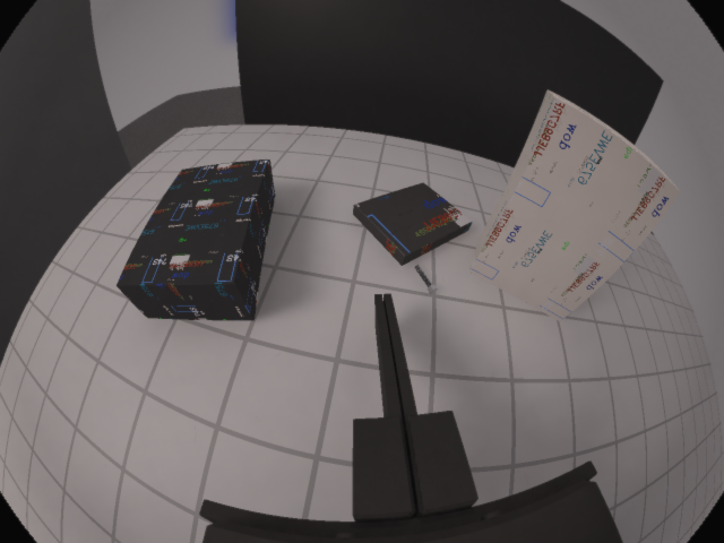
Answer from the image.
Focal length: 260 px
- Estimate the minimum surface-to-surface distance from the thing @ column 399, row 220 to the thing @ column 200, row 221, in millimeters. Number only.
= 74
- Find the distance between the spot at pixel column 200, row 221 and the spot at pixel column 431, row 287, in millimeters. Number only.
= 169
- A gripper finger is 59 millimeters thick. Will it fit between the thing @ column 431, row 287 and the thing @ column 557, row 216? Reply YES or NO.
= NO
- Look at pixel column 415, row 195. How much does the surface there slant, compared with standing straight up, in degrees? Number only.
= 90
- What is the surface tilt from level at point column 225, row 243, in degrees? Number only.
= 0
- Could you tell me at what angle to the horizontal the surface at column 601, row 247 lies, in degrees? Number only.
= 90
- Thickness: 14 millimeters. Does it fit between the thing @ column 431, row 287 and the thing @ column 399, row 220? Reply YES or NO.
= NO
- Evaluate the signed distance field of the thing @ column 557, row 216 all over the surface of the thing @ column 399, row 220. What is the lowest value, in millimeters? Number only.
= 13
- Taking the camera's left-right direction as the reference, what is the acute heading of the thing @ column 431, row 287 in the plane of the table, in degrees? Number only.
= 65
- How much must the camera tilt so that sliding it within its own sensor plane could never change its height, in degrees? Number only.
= 38
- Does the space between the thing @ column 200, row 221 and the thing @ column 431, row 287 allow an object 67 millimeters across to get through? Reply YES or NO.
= YES
